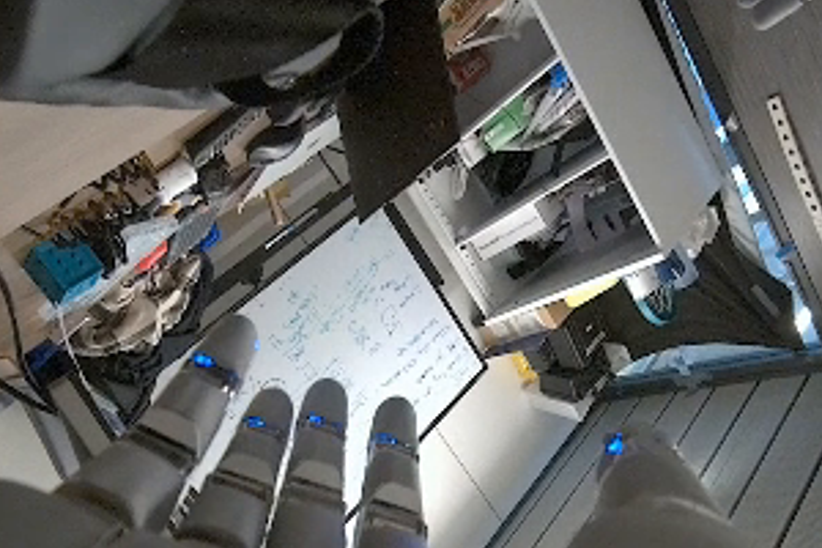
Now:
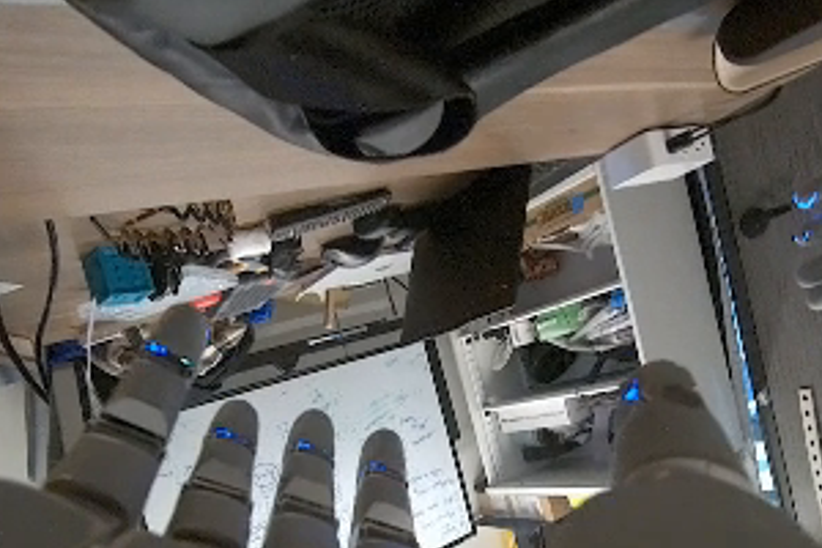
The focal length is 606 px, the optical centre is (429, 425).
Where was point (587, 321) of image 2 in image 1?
[534, 113]
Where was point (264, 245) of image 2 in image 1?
[190, 176]
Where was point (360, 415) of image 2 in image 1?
[339, 298]
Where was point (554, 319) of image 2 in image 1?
[500, 123]
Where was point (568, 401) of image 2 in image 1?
[538, 203]
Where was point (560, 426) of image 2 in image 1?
[537, 232]
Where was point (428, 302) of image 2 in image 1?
[371, 162]
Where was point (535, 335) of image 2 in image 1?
[486, 148]
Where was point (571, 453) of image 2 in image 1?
[556, 254]
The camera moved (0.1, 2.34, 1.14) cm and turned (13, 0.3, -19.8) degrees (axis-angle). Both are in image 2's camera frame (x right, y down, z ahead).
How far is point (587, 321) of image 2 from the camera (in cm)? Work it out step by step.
Same point in image 1: (534, 113)
Lens distortion: small, but non-square pixels can throw off triangulation
Depth ≈ 215.3 cm
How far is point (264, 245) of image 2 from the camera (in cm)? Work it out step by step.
Same point in image 1: (190, 176)
Lens distortion: small, but non-square pixels can throw off triangulation
Depth ≈ 80.9 cm
